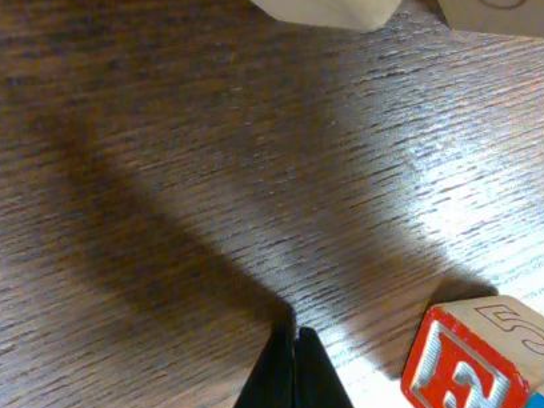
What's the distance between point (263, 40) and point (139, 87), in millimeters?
21
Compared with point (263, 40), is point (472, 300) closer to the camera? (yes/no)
no
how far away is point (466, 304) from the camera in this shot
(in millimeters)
113
